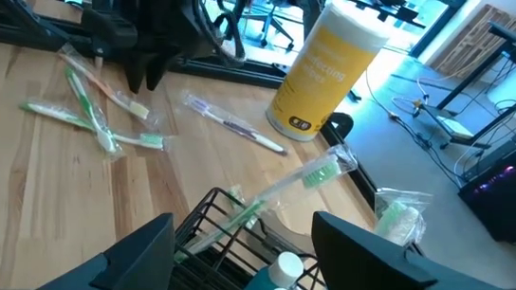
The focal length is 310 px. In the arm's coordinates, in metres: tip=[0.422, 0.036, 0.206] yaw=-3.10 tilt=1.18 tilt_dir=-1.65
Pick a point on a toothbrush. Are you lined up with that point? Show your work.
Toothbrush: at (199, 105)
Spot straight below the gripper: below the picture
Error right in the picture ≈ 0.010 m
Error up in the picture ≈ 0.383 m
Picture right, in the arm's axes = (cos(yaw), sin(yaw)) = (cos(-3.10), sin(-3.10)) = (-0.999, -0.042)
Picture up, in the arm's axes = (-sin(yaw), cos(yaw)) = (0.042, -0.999)
Move = error right × picture right + error up × picture up = 0.010 × (-0.999, -0.042) + 0.383 × (0.042, -0.999) = (0.006, -0.383) m
Target = tip + move = (0.422, 0.036) + (0.006, -0.383) = (0.428, -0.347) m
Length of the move = √(0.006² + (-0.383)²) = 0.383 m
Lined up (within 0.02 m)? 0.383 ≥ 0.02, so no
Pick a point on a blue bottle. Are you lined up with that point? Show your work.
Blue bottle: at (277, 275)
Spot straight below the gripper: below the picture
Error right in the picture ≈ 0.073 m
Error up in the picture ≈ 0.051 m
Picture right, in the arm's axes = (cos(yaw), sin(yaw)) = (cos(-3.10), sin(-3.10)) = (-0.999, -0.042)
Picture up, in the arm's axes = (-sin(yaw), cos(yaw)) = (0.042, -0.999)
Move = error right × picture right + error up × picture up = 0.073 × (-0.999, -0.042) + 0.051 × (0.042, -0.999) = (-0.071, -0.054) m
Target = tip + move = (0.422, 0.036) + (-0.071, -0.054) = (0.351, -0.018) m
Length of the move = √((-0.071)² + (-0.054)²) = 0.089 m
Lined up (within 0.02 m)? 0.089 ≥ 0.02, so no
